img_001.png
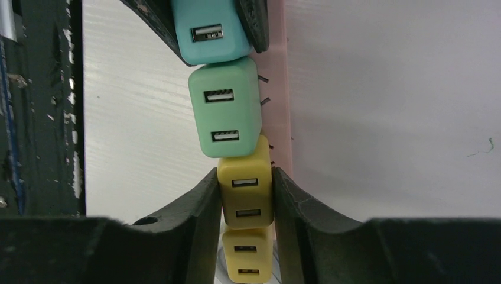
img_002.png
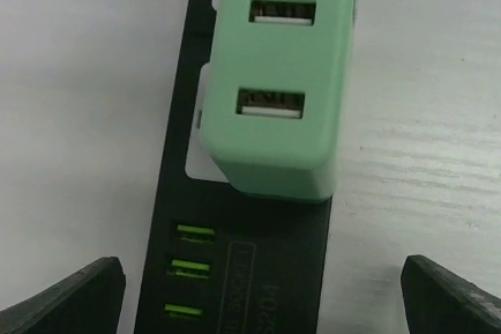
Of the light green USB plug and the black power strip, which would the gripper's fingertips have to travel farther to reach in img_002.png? The light green USB plug.
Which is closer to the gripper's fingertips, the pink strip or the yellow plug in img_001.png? The yellow plug.
